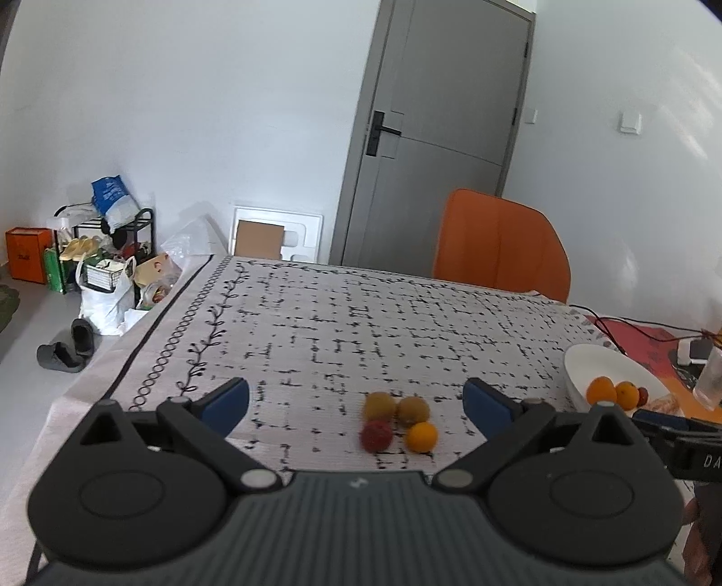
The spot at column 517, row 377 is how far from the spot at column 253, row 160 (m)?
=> It's about 1.59 meters.
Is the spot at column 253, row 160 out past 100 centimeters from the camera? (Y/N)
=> Y
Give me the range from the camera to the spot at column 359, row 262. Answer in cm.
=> Maybe 182 centimeters.
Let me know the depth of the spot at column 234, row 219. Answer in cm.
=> 161 centimeters, roughly.
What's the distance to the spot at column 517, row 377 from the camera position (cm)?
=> It's 35 centimeters away.
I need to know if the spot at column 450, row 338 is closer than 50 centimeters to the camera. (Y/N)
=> Y
